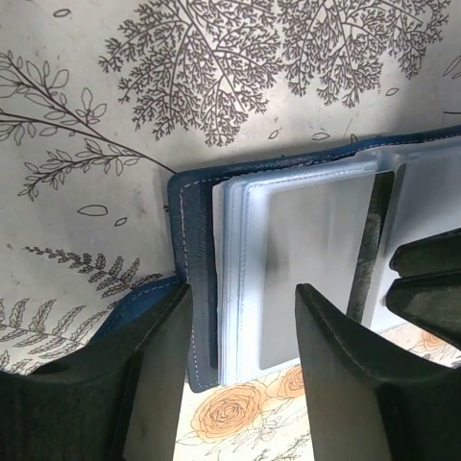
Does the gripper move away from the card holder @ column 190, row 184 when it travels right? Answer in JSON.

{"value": true}

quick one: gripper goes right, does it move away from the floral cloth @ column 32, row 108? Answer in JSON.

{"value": true}

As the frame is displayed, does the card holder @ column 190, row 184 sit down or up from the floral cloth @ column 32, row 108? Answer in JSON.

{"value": "down"}

